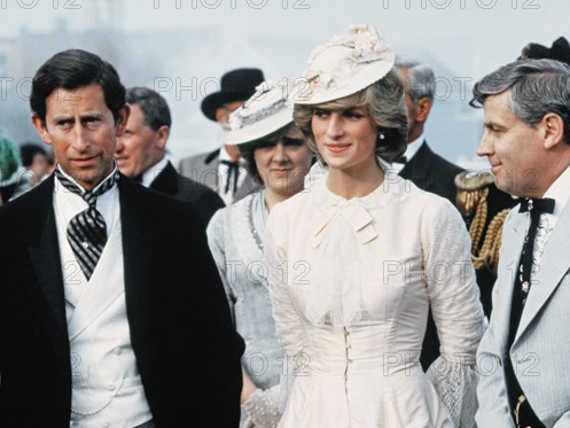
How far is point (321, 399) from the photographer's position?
29.2ft

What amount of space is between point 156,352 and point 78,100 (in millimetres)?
884

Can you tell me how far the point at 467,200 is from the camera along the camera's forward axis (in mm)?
11381

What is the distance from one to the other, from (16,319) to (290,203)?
122 centimetres

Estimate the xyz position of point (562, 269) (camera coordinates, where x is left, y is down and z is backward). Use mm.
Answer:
(-822, 163, -8014)

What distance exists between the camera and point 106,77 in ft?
29.5

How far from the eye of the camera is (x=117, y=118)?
914 centimetres

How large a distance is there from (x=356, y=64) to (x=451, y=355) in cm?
105

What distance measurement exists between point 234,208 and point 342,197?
2.35m

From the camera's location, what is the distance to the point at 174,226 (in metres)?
9.11

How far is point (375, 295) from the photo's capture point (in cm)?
885

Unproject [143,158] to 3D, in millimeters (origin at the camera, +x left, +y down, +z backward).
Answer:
(722, -282, -13847)

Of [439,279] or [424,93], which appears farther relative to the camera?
[424,93]

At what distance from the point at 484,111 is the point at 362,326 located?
2.67ft

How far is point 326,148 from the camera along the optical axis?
9.11 metres

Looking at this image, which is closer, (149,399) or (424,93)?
(149,399)

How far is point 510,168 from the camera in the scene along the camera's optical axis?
28.2 feet

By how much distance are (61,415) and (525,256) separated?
1555mm

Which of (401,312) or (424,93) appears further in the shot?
(424,93)

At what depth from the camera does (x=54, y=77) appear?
8862 millimetres

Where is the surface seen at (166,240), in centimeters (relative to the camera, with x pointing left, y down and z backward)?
(39, 9, -901)
